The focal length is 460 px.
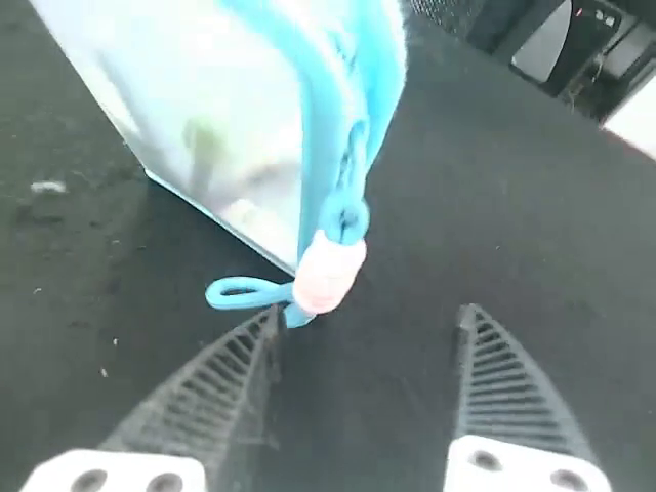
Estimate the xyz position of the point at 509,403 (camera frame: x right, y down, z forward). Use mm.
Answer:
(34, 31, 92)

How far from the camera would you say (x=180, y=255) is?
10.34 inches

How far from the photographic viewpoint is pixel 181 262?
26.0 cm

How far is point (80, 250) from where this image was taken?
9.97 inches

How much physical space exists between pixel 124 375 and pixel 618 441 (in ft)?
0.89

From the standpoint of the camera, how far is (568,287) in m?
0.31

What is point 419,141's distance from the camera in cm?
34.8

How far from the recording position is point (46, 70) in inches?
12.03

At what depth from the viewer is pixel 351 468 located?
0.23 m

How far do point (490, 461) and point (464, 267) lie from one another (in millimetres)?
230

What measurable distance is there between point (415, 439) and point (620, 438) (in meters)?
0.12

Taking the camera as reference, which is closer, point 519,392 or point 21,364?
point 519,392

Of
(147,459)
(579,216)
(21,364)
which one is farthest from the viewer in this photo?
(579,216)

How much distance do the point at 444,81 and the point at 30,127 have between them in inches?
12.01

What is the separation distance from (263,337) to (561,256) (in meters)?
0.27

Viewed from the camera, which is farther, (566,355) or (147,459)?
(566,355)

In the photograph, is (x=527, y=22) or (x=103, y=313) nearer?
(x=103, y=313)

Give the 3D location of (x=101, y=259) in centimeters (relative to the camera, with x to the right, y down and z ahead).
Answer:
(-12.8, 0.7, 25.3)

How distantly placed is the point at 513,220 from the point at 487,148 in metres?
0.07

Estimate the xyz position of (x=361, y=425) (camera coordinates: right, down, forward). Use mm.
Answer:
(13, 92, 238)

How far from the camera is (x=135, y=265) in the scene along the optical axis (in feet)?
0.84

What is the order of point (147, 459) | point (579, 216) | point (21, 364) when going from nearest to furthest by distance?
point (147, 459) → point (21, 364) → point (579, 216)

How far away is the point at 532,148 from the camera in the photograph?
374 millimetres
